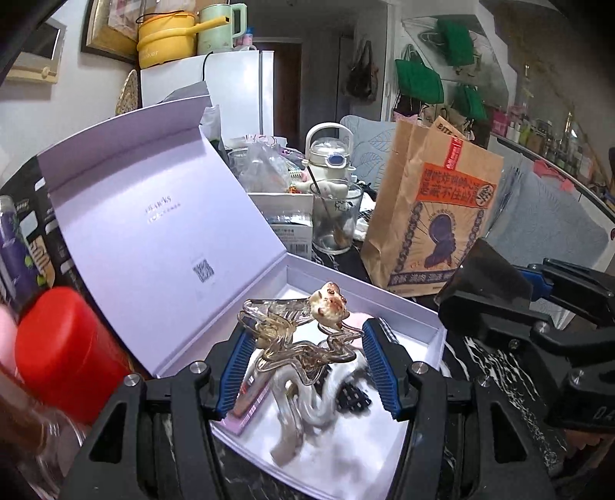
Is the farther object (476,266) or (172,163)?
(172,163)

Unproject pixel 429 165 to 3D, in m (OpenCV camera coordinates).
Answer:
(0.126, -0.097, 0.203)

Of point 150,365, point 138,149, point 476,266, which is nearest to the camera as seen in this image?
point 476,266

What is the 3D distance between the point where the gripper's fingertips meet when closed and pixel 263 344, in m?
0.039

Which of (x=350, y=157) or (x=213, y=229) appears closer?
(x=213, y=229)

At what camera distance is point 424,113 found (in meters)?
1.507

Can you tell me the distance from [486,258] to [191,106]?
12.81 inches

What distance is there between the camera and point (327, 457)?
16.3 centimetres

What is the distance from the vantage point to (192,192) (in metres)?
0.240

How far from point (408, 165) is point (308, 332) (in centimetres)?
22.0

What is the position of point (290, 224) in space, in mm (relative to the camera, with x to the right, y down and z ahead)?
(-24, -53, 342)

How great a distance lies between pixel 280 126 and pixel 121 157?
147.24 inches

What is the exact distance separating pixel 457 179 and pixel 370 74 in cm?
205.2

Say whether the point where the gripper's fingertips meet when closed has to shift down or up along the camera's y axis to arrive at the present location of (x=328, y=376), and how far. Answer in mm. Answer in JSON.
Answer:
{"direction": "down", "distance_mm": 68}

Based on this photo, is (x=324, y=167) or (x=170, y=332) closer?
(x=170, y=332)

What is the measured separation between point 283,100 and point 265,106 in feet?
9.841

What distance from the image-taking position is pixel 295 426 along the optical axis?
0.537ft

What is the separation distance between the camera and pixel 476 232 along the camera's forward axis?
0.879 ft

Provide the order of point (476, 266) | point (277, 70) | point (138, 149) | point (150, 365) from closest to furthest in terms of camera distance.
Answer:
1. point (476, 266)
2. point (150, 365)
3. point (138, 149)
4. point (277, 70)

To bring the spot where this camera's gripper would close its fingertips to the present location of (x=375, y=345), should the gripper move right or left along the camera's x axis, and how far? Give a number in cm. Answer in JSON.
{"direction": "right", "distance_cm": 3.0}

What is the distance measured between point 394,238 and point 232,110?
0.785 meters

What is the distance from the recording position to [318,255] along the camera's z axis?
0.402 m

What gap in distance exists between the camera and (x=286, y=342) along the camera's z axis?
0.095 meters

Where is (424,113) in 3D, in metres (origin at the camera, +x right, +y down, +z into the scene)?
(0.991, -1.228, 1.506)

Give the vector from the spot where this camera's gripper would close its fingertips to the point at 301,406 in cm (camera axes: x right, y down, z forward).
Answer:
(-0.4, 8.9, 4.2)

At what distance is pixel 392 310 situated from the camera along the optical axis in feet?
0.874

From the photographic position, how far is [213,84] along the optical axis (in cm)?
61.8
